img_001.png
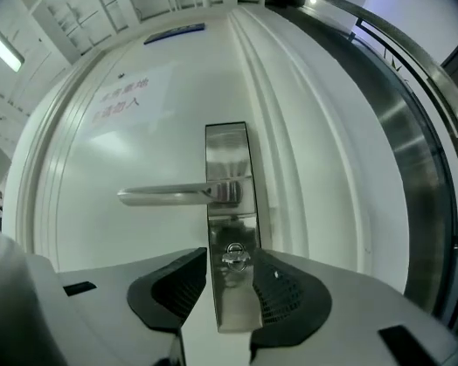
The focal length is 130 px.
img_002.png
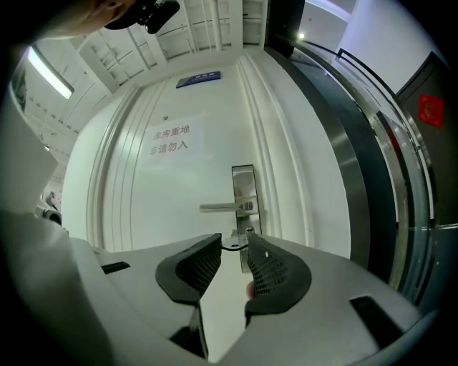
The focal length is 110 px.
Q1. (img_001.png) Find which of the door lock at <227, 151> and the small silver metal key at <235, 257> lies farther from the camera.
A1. The door lock

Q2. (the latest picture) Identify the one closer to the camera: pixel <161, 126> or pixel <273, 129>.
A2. Pixel <273, 129>

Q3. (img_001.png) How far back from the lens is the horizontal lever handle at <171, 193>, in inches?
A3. 5 in

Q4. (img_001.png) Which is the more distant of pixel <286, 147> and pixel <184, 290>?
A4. Pixel <286, 147>

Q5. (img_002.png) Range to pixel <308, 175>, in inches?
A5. 11 in

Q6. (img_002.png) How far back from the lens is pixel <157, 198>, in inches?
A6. 13 in

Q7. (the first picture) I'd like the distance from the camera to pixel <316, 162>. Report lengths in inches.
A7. 6 in

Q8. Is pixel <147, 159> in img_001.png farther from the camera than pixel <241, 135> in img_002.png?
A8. No

